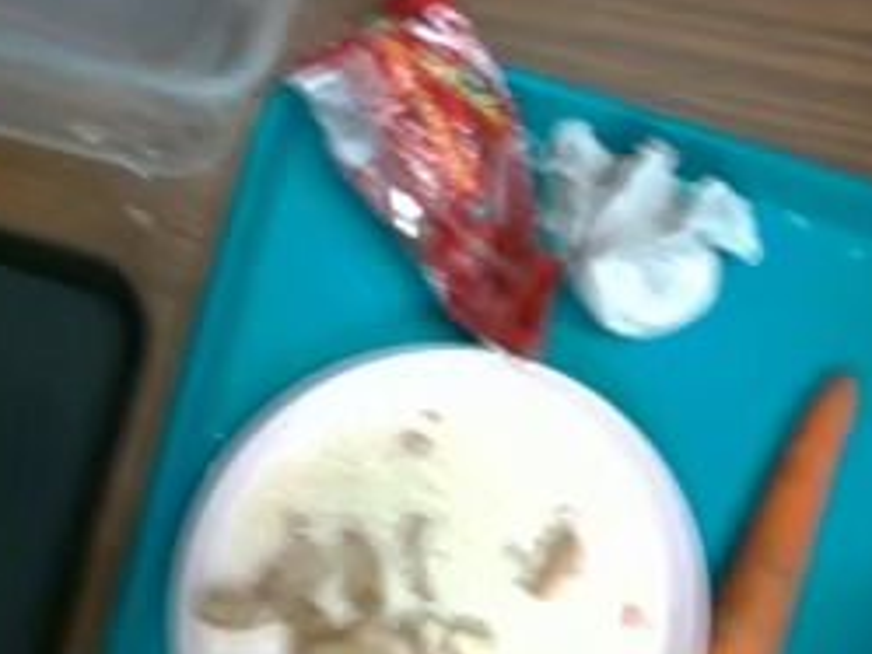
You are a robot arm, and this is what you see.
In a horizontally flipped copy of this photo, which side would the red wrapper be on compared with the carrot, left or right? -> right
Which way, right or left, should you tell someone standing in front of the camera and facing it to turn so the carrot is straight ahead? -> left
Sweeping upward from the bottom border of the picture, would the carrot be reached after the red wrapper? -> no
